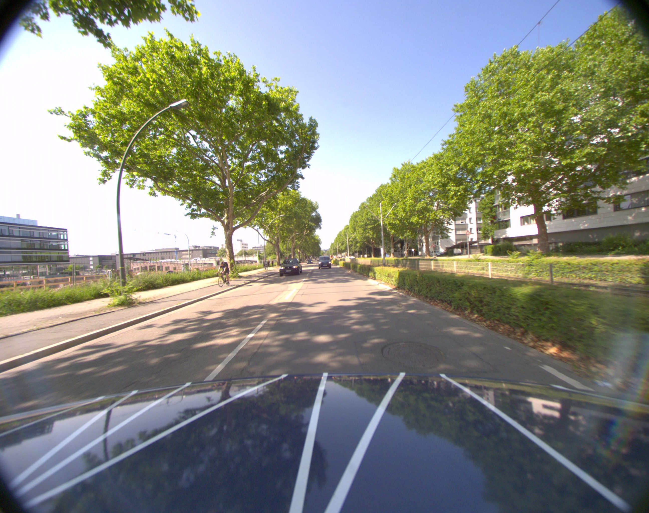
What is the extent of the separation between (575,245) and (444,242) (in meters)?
40.8

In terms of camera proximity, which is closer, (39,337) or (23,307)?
(39,337)

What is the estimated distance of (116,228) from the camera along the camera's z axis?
9.51m

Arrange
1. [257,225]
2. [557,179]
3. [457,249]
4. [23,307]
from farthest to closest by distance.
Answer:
[457,249] → [257,225] → [557,179] → [23,307]

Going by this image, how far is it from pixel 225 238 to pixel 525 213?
45.6 m

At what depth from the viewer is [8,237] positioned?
67.2 metres

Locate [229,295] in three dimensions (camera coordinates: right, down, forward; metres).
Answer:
(-5.14, 1.96, 12.19)

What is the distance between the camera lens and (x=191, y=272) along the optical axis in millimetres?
21935

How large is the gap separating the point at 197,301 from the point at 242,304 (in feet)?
9.45

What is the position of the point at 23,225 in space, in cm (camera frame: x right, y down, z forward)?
(-9359, -1025, 7060)

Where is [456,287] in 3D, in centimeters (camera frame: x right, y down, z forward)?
(307, 68, 534)

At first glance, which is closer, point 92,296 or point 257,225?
point 92,296

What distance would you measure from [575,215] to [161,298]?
151 feet

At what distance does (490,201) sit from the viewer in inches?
2239

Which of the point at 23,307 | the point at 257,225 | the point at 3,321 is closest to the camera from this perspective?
the point at 3,321

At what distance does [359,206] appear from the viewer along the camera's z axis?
242 feet

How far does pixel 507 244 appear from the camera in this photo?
3146 cm

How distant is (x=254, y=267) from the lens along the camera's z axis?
126 ft

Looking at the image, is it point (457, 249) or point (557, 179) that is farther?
point (457, 249)

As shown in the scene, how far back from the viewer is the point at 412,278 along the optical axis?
7893 millimetres

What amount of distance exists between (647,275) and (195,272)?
27.3m

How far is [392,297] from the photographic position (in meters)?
8.69

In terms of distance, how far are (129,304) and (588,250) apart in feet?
118
